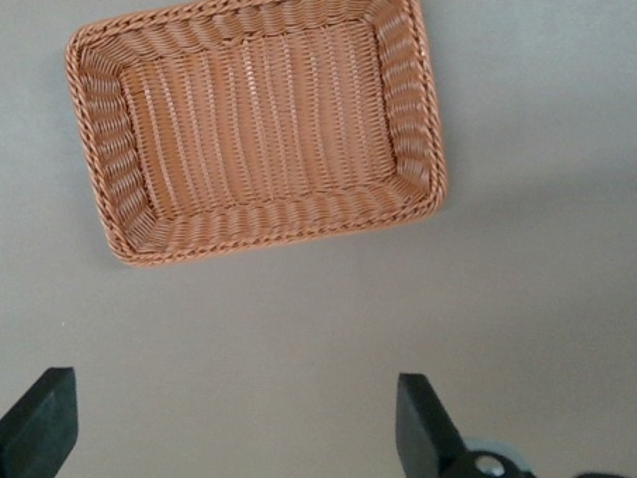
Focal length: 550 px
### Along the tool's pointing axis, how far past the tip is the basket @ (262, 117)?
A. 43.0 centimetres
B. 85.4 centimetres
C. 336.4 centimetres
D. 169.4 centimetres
A. 43.0 centimetres

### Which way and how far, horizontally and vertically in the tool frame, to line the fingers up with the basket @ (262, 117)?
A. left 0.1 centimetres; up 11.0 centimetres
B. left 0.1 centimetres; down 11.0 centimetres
A. left 0.1 centimetres; up 11.0 centimetres

